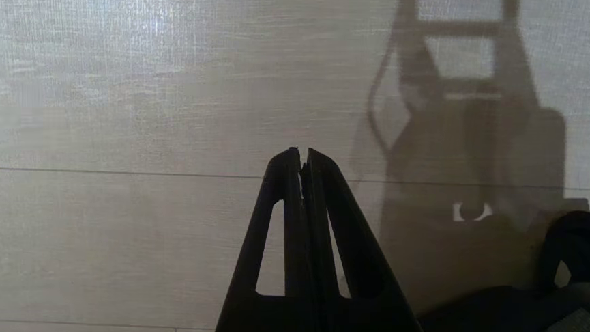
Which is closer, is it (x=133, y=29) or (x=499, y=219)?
(x=133, y=29)

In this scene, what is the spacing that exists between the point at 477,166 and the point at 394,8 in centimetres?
18.9

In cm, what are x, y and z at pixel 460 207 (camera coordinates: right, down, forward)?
(18.2, 4.6, 50.3)

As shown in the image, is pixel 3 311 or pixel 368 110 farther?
pixel 3 311

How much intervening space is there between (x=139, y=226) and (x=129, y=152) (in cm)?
8.6

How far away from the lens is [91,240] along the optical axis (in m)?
0.49

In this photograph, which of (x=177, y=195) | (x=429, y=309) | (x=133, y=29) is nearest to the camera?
(x=133, y=29)

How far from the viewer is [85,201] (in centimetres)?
47.6

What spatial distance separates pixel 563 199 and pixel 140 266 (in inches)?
18.92

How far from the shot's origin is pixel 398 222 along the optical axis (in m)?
0.50

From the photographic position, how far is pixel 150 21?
1.411 ft

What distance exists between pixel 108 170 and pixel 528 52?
0.45m

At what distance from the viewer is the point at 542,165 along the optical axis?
1.621ft

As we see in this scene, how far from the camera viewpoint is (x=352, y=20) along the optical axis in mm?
441

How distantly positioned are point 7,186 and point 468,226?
1.691ft

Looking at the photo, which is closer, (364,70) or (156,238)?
(364,70)

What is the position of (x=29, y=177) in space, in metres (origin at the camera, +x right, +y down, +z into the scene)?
(-0.291, 0.012, 0.465)

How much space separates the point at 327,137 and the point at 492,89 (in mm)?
174

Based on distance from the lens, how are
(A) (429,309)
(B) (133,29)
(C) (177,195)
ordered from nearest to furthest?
(B) (133,29), (C) (177,195), (A) (429,309)

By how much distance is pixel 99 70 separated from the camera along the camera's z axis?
17.29 inches

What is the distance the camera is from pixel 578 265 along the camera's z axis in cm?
45.9

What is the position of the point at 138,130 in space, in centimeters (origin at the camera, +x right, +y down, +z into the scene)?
(-16.5, -3.8, 45.8)

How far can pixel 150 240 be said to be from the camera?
0.49 metres
